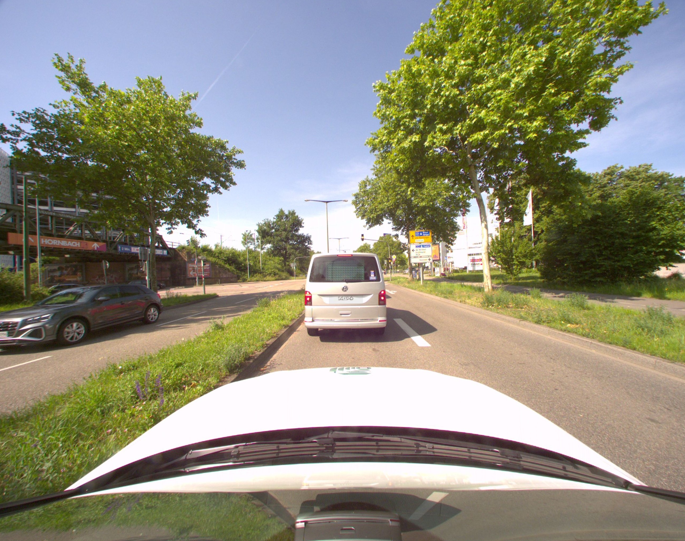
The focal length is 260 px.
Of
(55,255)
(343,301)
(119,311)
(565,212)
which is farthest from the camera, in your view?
(55,255)

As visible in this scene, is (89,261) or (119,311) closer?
(119,311)

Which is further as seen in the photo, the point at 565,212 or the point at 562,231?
the point at 562,231

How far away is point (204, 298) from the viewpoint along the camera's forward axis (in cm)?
1799

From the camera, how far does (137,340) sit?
6715 millimetres

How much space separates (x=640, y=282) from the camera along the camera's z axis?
13003mm

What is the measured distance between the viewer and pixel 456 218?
989 inches

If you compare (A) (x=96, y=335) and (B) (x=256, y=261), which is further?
(B) (x=256, y=261)

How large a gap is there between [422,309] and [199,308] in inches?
428

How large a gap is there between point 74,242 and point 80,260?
14596 mm

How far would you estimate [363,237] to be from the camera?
3171 cm

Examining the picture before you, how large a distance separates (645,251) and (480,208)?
8142 mm

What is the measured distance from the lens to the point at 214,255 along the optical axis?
168 ft

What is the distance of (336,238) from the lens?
223ft

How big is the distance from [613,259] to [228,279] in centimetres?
5072

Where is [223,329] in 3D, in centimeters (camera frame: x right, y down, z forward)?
(-257, 127, 561)

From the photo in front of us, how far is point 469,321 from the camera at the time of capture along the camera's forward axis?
24.2ft

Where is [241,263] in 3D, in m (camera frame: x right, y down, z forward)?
(-20.79, -1.41, 53.53)

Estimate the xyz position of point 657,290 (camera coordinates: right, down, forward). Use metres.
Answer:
(13.57, 0.84, 10.88)

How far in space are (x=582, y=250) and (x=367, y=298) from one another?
583 inches

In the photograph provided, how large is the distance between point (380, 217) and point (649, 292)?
60.3ft

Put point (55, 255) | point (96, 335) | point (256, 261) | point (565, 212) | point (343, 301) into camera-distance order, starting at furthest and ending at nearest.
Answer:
1. point (256, 261)
2. point (55, 255)
3. point (565, 212)
4. point (96, 335)
5. point (343, 301)

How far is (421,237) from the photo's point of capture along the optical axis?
23188 mm
